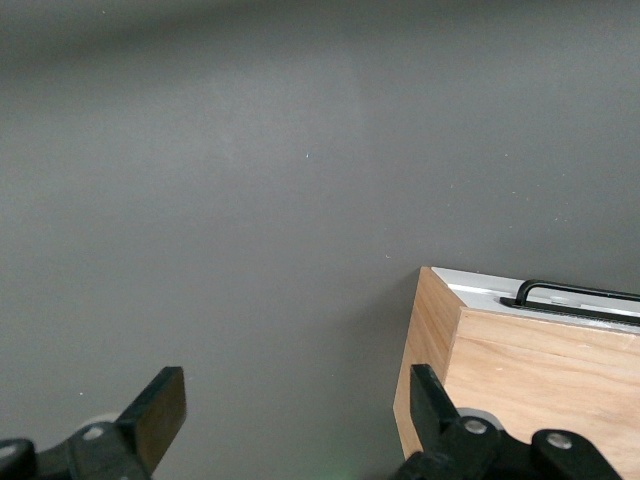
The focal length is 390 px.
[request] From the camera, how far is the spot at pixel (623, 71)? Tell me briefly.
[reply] That's 22.3 inches.
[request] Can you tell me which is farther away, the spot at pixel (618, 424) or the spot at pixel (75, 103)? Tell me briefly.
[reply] The spot at pixel (75, 103) is further.
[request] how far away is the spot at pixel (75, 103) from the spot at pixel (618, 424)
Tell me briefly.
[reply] Around 33.5 inches.
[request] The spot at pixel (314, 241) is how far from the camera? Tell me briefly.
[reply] Approximately 24.5 inches.
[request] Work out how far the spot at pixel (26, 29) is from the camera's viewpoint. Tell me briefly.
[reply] It's about 23.1 inches away.
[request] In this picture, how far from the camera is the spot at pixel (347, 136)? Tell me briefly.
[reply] The camera is 23.4 inches from the spot at pixel (347, 136).
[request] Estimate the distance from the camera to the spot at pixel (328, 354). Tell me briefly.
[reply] Maybe 25.7 inches.
